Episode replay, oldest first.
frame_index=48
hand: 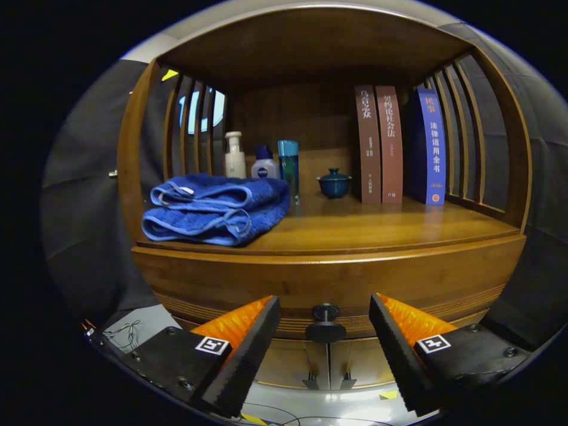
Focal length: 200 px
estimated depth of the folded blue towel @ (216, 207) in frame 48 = 20.2 cm
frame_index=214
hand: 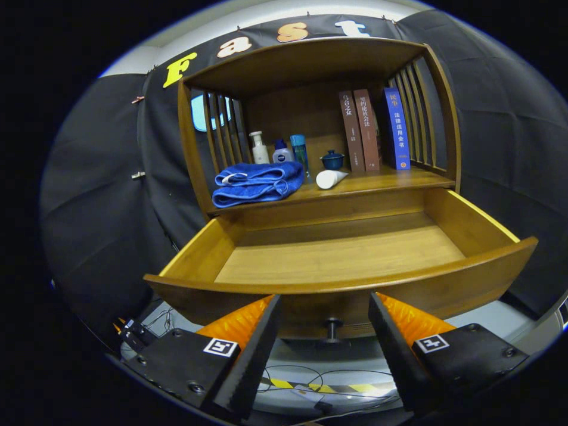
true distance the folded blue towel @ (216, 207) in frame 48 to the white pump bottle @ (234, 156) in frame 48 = 22.6 cm
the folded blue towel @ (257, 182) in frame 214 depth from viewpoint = 37.6 cm
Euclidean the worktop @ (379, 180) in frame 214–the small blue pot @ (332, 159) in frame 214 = 19.1 cm
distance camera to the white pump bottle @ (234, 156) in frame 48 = 38.5 cm
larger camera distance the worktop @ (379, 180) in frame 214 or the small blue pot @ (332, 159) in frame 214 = the small blue pot
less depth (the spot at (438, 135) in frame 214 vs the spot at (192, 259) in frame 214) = the spot at (192, 259) in frame 214
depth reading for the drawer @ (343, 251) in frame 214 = 34.1 cm
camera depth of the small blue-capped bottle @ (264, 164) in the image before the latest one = 39.6 cm
